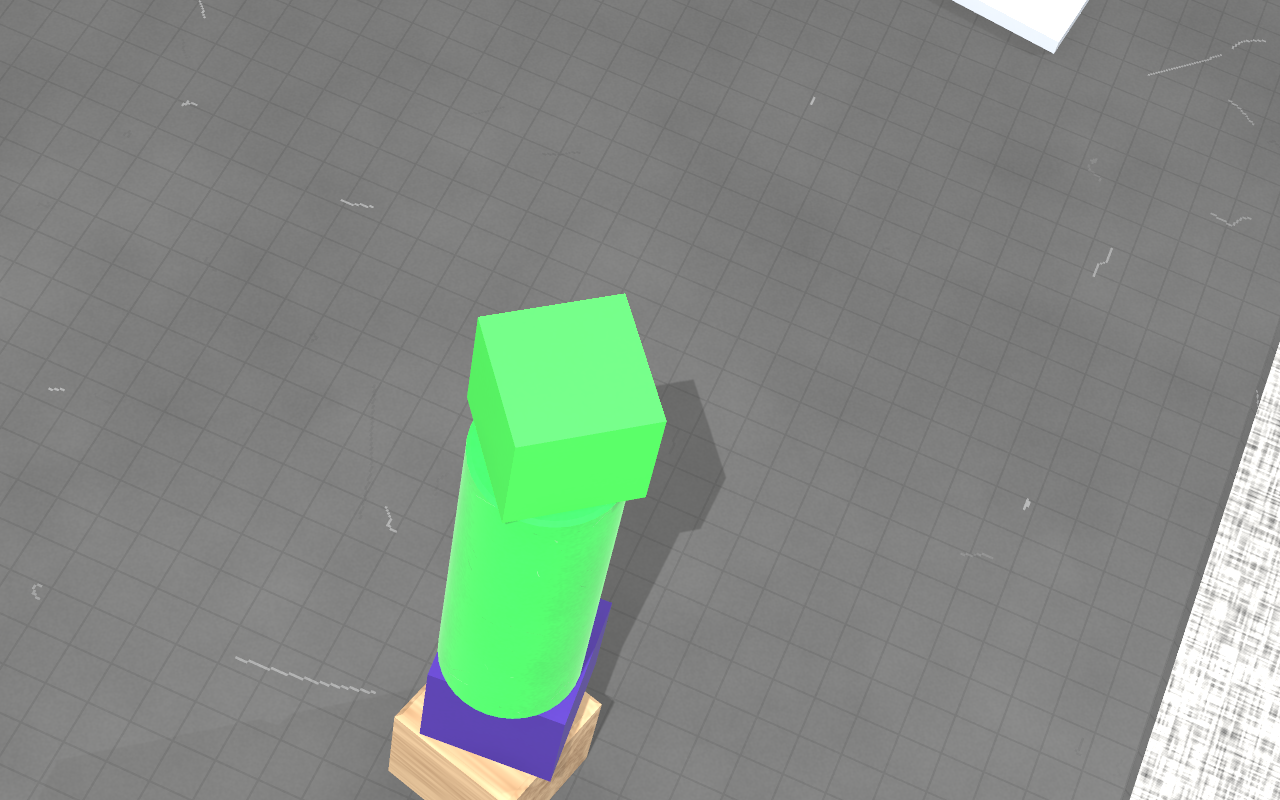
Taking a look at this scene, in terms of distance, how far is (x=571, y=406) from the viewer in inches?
15.36

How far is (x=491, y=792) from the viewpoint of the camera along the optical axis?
49.9 cm

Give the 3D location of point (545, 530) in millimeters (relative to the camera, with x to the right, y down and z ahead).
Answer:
(-16, 22, 409)

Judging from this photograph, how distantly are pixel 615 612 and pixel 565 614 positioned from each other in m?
0.119

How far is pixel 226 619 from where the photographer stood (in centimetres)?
54.4

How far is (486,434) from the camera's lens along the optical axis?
0.406m

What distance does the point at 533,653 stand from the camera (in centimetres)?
45.0

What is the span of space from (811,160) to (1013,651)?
0.145m

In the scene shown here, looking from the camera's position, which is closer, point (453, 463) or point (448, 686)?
point (448, 686)

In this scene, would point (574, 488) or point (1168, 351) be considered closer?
point (574, 488)

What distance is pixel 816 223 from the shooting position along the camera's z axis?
623 millimetres

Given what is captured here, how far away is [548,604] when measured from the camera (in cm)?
43.3

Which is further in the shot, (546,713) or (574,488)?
(546,713)

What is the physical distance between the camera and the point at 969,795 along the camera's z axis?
54.5cm

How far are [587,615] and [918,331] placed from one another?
18.9cm

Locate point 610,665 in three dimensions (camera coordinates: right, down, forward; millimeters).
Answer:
(-7, 60, 550)

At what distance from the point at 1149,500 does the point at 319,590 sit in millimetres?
203
